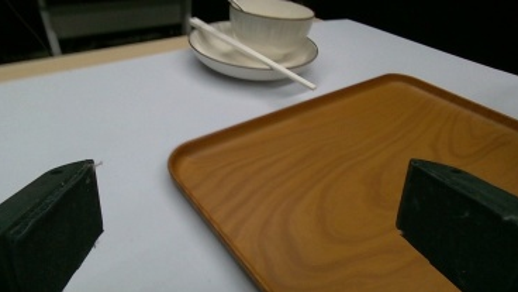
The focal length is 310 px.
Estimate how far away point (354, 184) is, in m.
0.262
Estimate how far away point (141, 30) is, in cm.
176.2
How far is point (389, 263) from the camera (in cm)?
20.6
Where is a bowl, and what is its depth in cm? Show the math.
Pixel: (270, 23)
Endpoints: (234, 30), (308, 30)
Size in the image = 308 - 234 = 74 px
Actual size: about 9.8 cm
Distance from the camera = focal length * actual size / size in the image = 310 * 9.8 / 74 = 41.1 cm
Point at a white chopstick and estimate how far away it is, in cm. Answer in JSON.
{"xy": [197, 24], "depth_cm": 43.8}
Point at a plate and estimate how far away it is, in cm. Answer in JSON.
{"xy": [210, 44], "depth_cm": 45.1}
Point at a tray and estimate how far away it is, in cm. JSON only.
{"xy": [289, 179], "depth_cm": 26.0}
